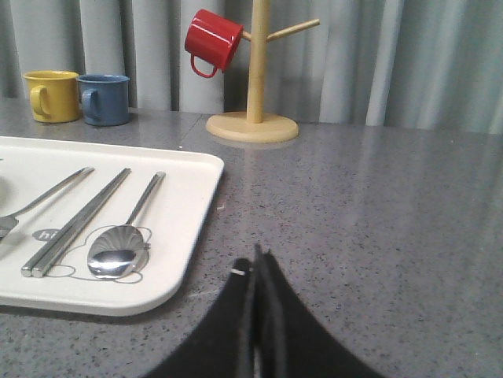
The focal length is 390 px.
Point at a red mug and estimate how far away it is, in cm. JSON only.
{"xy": [214, 37], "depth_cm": 55.5}
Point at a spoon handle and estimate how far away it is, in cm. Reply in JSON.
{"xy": [159, 175], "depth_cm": 42.1}
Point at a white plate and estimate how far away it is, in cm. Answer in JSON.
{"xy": [34, 164], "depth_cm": 42.9}
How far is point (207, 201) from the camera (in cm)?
34.9
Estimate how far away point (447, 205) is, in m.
0.401
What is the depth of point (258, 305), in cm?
8.9
